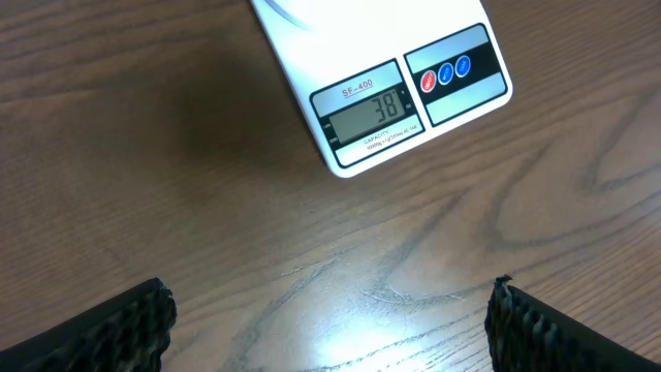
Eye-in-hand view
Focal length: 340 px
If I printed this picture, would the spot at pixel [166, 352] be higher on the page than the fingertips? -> No.
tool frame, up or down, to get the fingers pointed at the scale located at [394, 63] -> Shift up.
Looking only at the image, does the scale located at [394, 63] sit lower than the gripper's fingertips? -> No.
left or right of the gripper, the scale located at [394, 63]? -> Going by the photo, right.
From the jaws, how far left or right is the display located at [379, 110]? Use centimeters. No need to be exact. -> That's 3 centimeters to the right.
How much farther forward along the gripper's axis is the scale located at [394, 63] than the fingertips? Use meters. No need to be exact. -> 0.18 meters forward.
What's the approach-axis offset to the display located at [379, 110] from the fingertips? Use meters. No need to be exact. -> That'd be 0.16 meters.
